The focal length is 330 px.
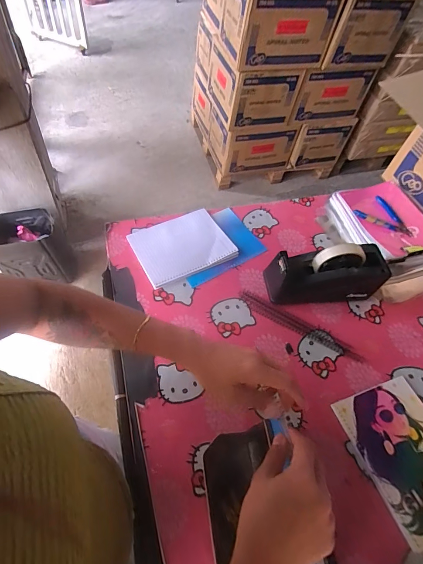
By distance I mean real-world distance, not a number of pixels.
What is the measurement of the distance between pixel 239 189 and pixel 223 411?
1883 millimetres

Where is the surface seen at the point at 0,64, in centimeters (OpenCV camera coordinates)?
(-69.2, -71.0, 98.8)

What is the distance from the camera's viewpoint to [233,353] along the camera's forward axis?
0.397m

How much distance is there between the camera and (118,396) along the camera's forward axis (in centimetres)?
55.8

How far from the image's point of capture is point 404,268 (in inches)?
30.38

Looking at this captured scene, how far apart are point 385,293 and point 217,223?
1.248ft

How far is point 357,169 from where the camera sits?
2444mm

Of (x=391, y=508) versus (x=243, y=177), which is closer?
(x=391, y=508)

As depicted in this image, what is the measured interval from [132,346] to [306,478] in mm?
232

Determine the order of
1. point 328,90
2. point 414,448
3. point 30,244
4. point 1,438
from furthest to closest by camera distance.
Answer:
1. point 328,90
2. point 30,244
3. point 414,448
4. point 1,438

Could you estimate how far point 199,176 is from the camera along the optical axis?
214.6cm

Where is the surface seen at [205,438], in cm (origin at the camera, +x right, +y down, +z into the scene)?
(-1.3, 24.0, 51.6)

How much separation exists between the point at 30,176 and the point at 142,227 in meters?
0.940

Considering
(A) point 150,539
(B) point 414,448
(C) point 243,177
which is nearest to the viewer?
(A) point 150,539

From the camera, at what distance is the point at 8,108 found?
1079mm

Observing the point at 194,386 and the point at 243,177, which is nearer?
the point at 194,386

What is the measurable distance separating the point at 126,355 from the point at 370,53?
1.951 m

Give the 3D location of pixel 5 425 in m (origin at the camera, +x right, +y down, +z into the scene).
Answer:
(-0.133, 0.092, 0.202)

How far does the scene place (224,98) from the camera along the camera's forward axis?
1916 mm

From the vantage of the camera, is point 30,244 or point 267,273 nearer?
point 267,273

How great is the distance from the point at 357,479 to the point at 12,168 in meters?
1.498

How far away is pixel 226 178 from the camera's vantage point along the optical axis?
2.106 meters

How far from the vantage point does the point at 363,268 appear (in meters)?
0.629
